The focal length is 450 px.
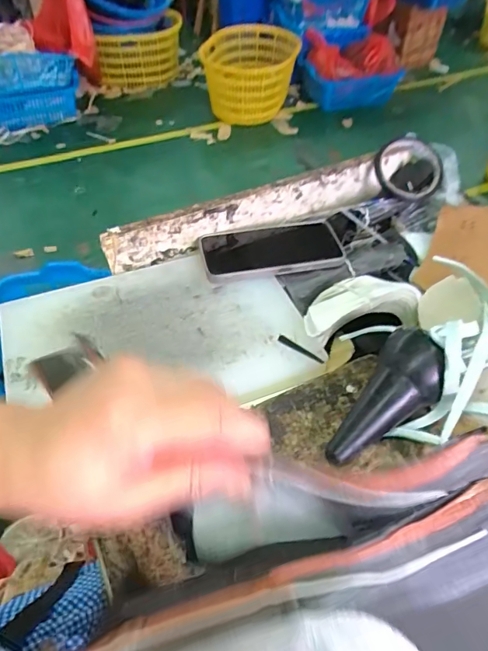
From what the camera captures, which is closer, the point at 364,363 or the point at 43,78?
the point at 364,363

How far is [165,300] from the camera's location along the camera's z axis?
48.9cm

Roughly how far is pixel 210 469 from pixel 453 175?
0.546 metres

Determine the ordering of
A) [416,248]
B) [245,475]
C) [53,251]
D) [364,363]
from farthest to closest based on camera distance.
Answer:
[53,251], [416,248], [364,363], [245,475]

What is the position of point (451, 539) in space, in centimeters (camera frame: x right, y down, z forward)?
(7.8, 8.0, 16.9)

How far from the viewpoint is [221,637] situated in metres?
0.160

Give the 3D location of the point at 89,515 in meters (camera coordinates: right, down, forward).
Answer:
(-0.065, 0.080, 0.190)

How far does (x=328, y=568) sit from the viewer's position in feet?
0.558

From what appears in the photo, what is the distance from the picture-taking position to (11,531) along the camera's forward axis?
0.953 m

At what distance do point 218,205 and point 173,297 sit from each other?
0.125 meters

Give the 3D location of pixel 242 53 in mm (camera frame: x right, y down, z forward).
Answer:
(-6, -1364, 2260)

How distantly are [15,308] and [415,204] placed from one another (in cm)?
51.3

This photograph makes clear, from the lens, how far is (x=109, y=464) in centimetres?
18.0

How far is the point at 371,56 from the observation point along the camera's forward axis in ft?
7.194

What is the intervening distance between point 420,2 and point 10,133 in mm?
2150

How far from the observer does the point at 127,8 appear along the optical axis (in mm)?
2190

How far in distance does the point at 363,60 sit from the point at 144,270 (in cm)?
219.9

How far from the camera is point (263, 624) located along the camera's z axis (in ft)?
0.521

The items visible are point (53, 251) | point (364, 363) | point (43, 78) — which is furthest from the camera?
point (43, 78)

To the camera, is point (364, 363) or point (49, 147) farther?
point (49, 147)

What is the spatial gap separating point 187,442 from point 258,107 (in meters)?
2.269

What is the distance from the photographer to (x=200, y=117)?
224.3 cm

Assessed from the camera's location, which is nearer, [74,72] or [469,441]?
[469,441]
